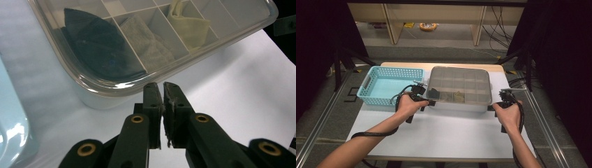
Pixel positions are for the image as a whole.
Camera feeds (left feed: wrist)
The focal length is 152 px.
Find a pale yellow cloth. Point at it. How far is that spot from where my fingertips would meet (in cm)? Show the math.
Where the fingertips would meet: pixel (160, 94), depth ≈ 11.4 cm
Pale yellow cloth: pixel (188, 25), depth ≈ 18.6 cm
Forward = object depth - fingertip depth = 18.6 - 11.4 = 7.2 cm
Right of the fingertips ≈ 4.1 cm
Down from the fingertips ≈ -8.0 cm
Distance = √(forward² + right² + down²) = √(7.2² + 4.1² + (-8.0)²) = 11.5 cm
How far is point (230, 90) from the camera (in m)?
0.26
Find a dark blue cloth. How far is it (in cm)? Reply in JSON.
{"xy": [94, 45], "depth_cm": 12.5}
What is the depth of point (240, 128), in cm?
23.8
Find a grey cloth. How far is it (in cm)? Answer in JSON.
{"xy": [146, 42], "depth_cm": 16.3}
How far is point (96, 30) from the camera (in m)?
0.13
